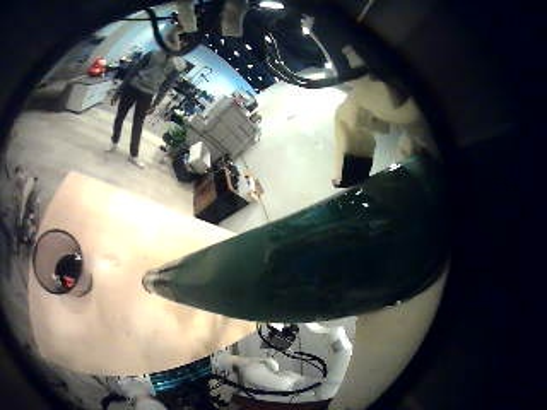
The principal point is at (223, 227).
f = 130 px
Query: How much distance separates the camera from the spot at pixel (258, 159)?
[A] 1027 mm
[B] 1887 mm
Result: [B]
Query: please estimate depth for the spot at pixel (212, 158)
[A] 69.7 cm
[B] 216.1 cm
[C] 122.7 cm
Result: [B]
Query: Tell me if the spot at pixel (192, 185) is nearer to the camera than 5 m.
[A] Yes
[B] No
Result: [A]
